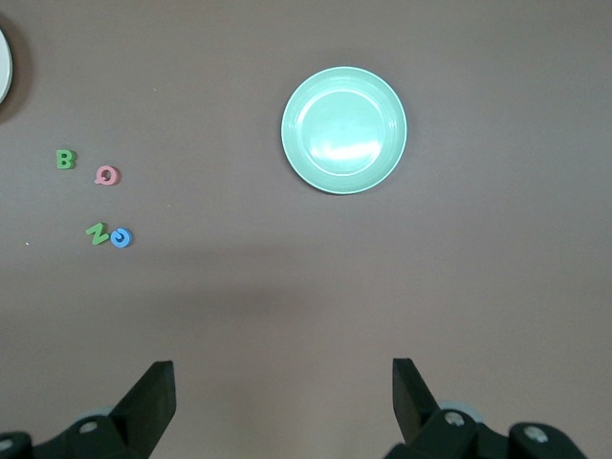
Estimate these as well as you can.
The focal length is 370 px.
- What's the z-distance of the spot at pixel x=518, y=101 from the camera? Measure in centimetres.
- 59.8 cm
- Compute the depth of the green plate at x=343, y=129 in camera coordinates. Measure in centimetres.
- 59.9 cm
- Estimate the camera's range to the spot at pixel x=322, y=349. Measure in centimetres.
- 63.8 cm
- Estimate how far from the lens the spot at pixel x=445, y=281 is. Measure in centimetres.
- 62.6 cm
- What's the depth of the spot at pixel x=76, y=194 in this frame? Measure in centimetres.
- 61.8 cm
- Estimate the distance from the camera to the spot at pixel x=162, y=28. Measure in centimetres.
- 59.2 cm
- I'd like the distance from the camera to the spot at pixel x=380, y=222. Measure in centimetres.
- 61.8 cm
